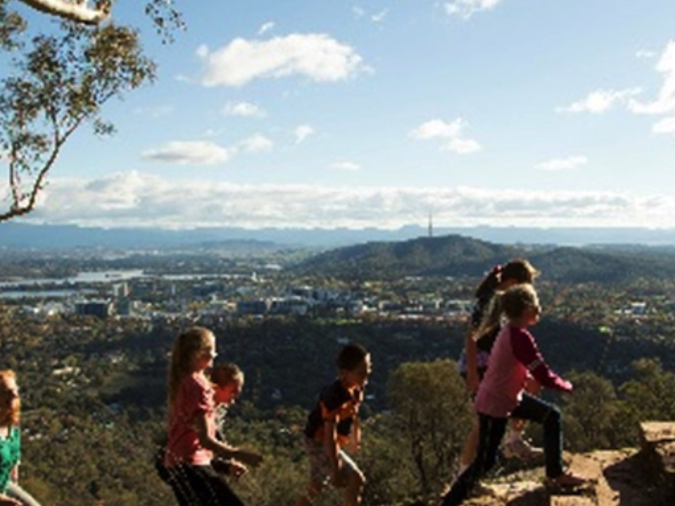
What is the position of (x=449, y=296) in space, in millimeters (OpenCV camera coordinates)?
(12041, 4633, 77879)

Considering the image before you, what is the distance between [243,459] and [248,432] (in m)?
30.3

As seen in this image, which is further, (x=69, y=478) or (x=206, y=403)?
(x=69, y=478)

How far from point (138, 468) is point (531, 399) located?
30.7 meters

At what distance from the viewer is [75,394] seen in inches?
1801

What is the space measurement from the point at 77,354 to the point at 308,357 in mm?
18474

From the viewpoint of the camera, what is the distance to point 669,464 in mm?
5381

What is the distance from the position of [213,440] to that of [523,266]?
2.68m

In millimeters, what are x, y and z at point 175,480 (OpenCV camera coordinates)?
(-949, 1358, 4600)

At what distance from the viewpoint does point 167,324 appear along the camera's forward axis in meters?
71.4

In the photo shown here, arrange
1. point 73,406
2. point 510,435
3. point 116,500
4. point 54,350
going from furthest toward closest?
point 54,350 → point 73,406 → point 116,500 → point 510,435

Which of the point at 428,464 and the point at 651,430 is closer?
the point at 651,430

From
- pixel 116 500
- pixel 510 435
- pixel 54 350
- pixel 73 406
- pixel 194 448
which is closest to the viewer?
pixel 194 448

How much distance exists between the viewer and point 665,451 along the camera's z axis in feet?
18.7

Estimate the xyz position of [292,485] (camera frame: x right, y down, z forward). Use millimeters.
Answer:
(-1341, 7381, 23976)

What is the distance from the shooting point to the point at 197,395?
4755 mm

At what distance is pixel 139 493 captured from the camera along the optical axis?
3099cm

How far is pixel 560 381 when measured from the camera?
493 cm

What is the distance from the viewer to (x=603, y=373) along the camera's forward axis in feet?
104

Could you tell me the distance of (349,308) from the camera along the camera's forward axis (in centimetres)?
7298

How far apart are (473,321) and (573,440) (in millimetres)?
18866

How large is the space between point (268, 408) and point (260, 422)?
3.49 meters

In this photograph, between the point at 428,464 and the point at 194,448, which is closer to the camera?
the point at 194,448
